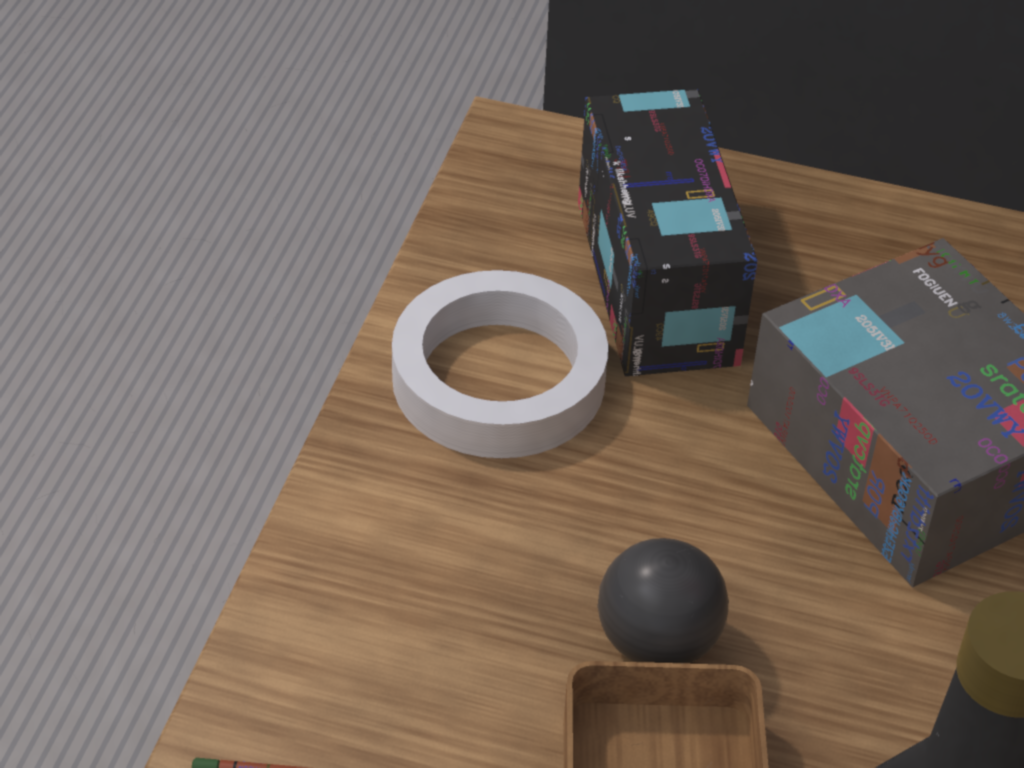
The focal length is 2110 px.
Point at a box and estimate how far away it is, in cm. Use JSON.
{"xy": [665, 233], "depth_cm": 101.5}
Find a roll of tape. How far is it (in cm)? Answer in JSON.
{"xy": [498, 418], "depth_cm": 99.5}
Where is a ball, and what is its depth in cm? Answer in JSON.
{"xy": [663, 602], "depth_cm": 88.9}
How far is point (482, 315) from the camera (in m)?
1.066
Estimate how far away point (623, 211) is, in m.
1.025
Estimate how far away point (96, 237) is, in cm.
224.0
